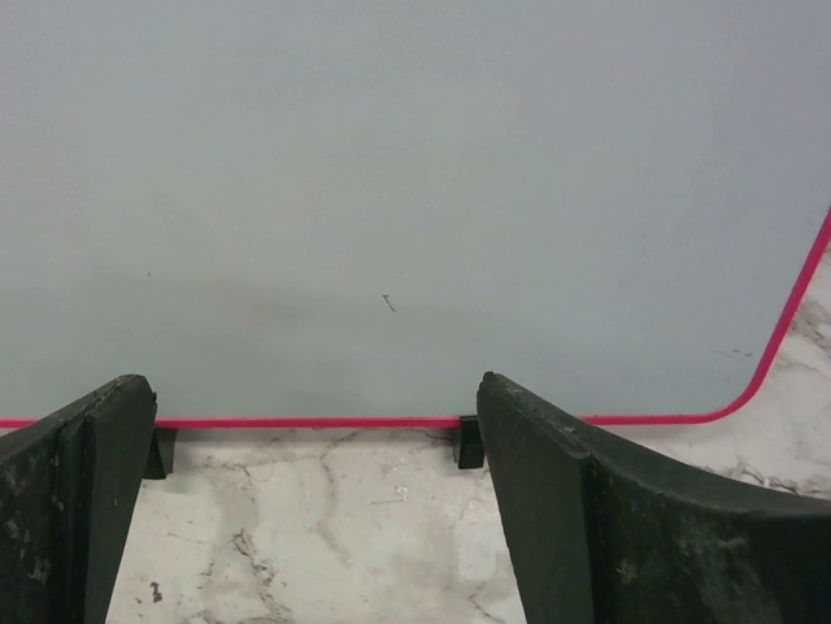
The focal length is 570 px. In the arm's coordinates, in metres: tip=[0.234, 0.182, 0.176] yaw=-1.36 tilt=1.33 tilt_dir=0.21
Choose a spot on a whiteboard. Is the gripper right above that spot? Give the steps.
Whiteboard: pixel (300, 207)
Going straight down, the gripper lands at: (327, 488)
Gap right in the picture: about -0.008 m
Gap up in the picture: about 0.089 m
Picture right, in the arm's axes = (cos(yaw), sin(yaw)) = (cos(-1.36), sin(-1.36)) = (0.209, -0.978)
Picture up, in the arm's axes = (-sin(yaw), cos(yaw)) = (0.978, 0.209)
Move = gap right * picture right + gap up * picture up = -0.008 * (0.209, -0.978) + 0.089 * (0.978, 0.209) = (0.085, 0.026) m
Goal = tip + move = (0.234, 0.182) + (0.085, 0.026) = (0.319, 0.208) m
Distance to move = sqrt(0.085^2 + 0.026^2) = 0.089 m
Lined up (within 0.02 m)? 0.089 >= 0.02, so no
